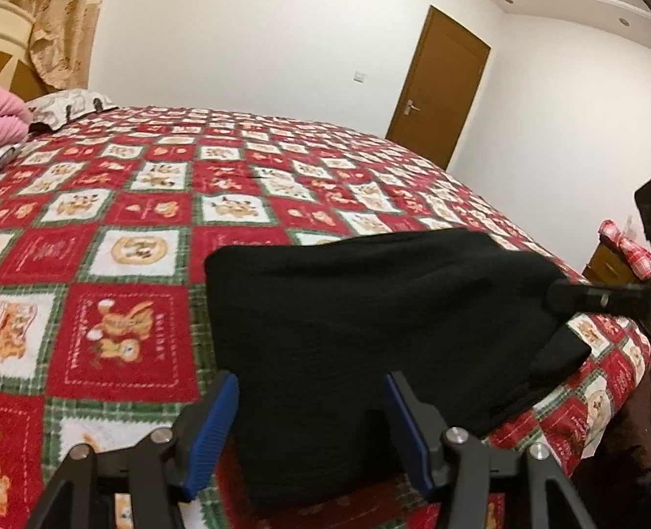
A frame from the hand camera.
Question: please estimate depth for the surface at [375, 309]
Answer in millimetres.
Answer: Depth: 158 mm.

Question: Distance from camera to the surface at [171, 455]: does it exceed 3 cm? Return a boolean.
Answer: true

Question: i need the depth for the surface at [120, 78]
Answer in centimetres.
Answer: Somewhere near 137.4 cm.

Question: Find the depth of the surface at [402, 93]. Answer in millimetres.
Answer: Around 2263 mm.

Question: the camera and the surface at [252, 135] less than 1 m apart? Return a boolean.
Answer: true

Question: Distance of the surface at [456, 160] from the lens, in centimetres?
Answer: Roughly 271.3 cm.

